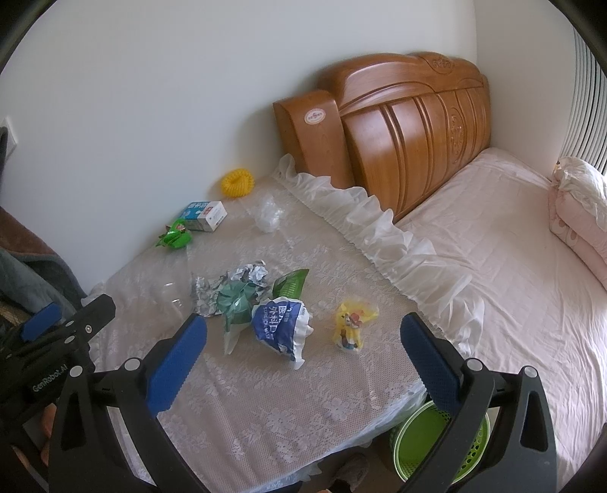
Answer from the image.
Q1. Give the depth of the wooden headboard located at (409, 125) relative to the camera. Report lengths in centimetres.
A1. 61.5

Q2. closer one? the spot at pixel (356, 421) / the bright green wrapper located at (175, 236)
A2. spot at pixel (356, 421)

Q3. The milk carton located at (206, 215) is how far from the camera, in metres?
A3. 0.477

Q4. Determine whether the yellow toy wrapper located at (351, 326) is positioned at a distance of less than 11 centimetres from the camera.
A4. No.

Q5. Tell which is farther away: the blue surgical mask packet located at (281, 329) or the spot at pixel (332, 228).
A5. spot at pixel (332, 228)

